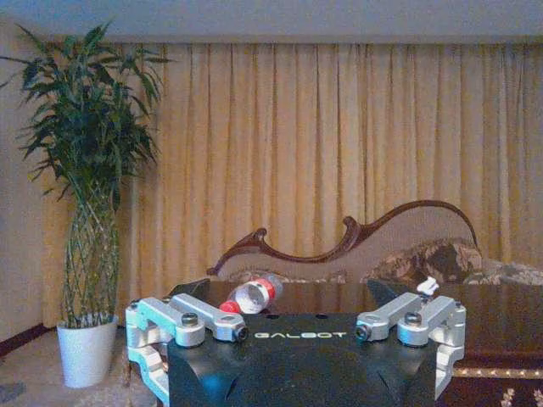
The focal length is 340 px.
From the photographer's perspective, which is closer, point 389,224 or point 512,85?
point 389,224

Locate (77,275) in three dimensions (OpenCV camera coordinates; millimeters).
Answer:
(-1233, 427, 2093)

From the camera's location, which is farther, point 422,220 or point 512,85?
point 512,85

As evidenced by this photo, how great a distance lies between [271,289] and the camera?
0.697m

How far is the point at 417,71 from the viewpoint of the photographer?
267.8cm

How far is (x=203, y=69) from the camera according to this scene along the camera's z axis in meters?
2.675

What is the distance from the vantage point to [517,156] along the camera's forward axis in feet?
8.734

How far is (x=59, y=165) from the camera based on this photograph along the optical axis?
1983mm

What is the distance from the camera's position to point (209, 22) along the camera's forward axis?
2.266 metres

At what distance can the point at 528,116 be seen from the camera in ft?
8.731

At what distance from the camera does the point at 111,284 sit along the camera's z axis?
2.066 metres

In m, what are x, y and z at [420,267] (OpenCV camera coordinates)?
(0.809, 0.329, 1.827)

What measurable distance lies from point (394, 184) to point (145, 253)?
2.071m

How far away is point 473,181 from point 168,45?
268.5cm

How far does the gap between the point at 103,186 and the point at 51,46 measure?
4.594 ft

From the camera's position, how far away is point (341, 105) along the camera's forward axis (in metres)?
2.625

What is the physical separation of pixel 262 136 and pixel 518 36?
2.040 metres

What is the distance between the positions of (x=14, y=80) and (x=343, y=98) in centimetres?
240.9

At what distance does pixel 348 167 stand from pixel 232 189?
0.931 m

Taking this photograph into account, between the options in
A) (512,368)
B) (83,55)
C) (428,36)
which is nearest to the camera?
(512,368)

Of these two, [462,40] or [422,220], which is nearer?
[422,220]

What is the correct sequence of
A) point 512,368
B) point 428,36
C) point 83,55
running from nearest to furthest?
point 512,368 → point 83,55 → point 428,36

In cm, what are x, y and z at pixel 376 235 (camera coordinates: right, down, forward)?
(65.2, 17.5, 211.0)
